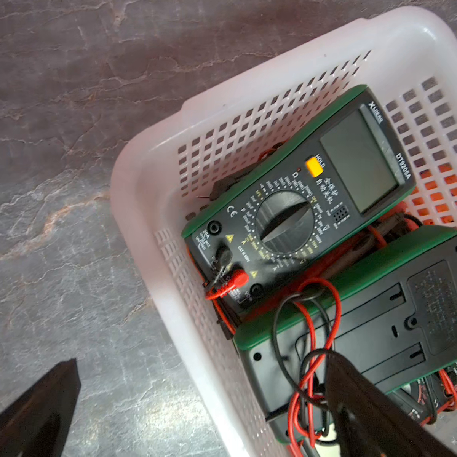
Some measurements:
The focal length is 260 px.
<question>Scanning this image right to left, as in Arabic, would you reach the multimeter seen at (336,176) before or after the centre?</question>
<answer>before</answer>
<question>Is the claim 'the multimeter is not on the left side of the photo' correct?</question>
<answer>yes</answer>
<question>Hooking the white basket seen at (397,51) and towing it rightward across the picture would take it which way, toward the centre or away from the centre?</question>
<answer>away from the centre</answer>
